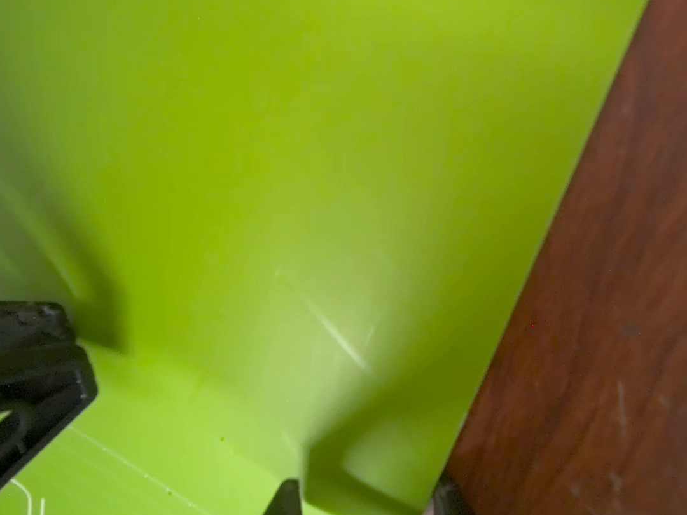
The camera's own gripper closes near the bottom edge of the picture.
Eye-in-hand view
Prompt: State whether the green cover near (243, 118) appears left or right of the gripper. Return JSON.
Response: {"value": "left"}

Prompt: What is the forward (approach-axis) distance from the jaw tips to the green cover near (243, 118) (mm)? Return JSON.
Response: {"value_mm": 26}

